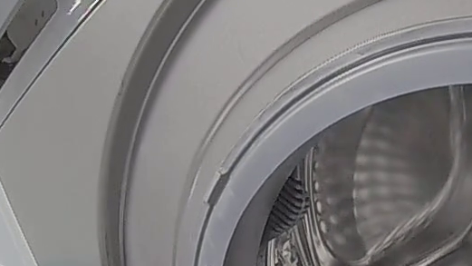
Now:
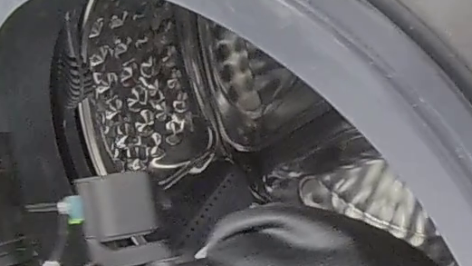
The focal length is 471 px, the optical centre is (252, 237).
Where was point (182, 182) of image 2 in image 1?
out of view
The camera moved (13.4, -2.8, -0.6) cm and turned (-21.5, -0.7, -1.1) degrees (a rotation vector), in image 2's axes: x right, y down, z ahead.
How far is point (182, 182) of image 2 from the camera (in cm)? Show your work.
In image 1: out of view, so can't triangulate
Estimated depth ≈ 53.7 cm
